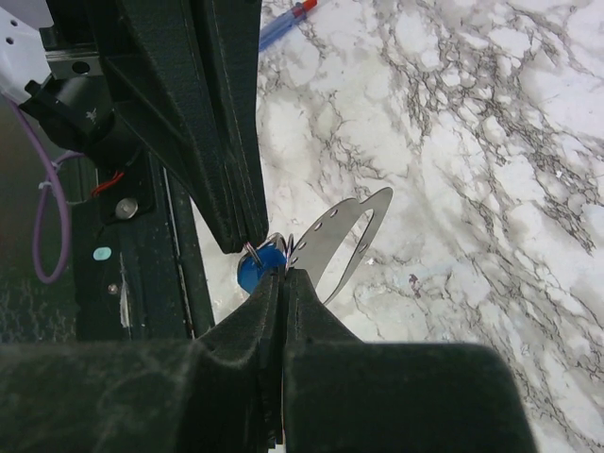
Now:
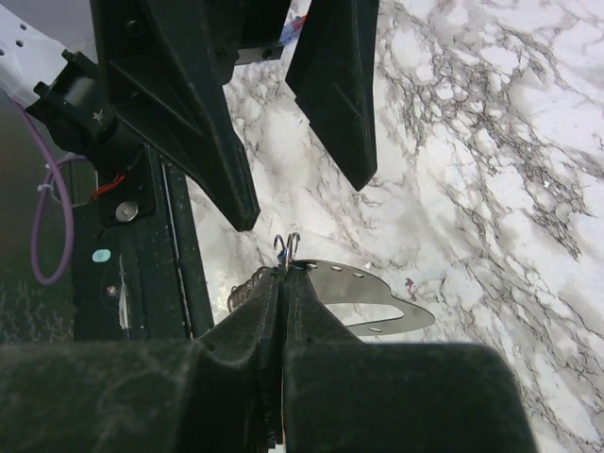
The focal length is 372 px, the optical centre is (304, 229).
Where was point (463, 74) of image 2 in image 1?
[471, 58]
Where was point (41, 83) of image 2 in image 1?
[32, 82]
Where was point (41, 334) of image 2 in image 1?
[44, 333]
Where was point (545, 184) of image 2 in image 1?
[558, 174]
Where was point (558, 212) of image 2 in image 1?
[570, 204]
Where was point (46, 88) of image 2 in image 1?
[38, 86]
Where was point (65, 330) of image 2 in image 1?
[68, 329]
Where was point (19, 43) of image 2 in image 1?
[9, 40]
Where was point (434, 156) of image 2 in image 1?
[440, 146]
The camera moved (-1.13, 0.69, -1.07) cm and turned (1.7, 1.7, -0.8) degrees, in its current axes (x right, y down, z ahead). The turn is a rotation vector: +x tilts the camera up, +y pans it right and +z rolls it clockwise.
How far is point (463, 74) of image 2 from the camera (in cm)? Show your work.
In image 1: (471, 58)
Lens distortion: small
Without the rotation = (471, 58) rotated by (-1.7, -1.7, 0.8) degrees = (458, 75)
Parallax in x = 458 - 463 = -5 px, too small to triangulate
Estimated depth ~ 49.5 cm
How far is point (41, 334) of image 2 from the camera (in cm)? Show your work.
In image 1: (44, 333)
Lens distortion: small
Without the rotation = (44, 333) rotated by (-1.7, -1.7, 0.8) degrees = (23, 344)
Parallax in x = 23 - 41 = -18 px
Pixels from centre = 23 - 304 = -281 px
Depth = (focal length * move right - pixels from centre * move ahead) / parallax = (372 * (-1.13) - (-281) * (-1.07)) / (-18) = (-420.36 - 300.67) / (-18) = -721.03 / (-18) = 40.1 cm
